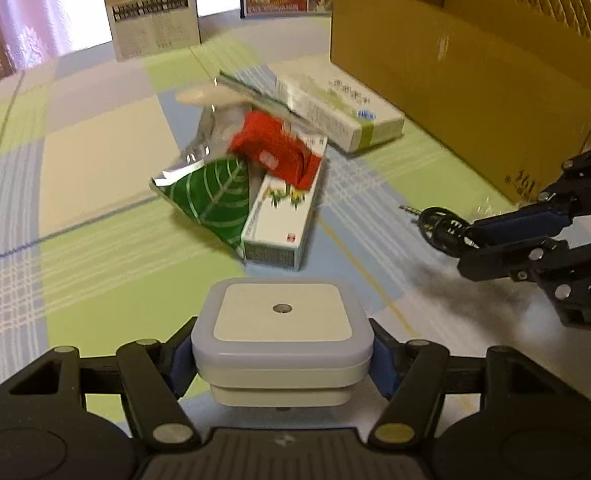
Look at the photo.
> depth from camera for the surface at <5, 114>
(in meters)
0.381
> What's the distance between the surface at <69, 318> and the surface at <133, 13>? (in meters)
0.412
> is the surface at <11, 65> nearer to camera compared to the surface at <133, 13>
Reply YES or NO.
NO
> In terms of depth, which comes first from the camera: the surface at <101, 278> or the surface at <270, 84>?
surface at <101, 278>
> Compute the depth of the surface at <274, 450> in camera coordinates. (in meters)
0.056
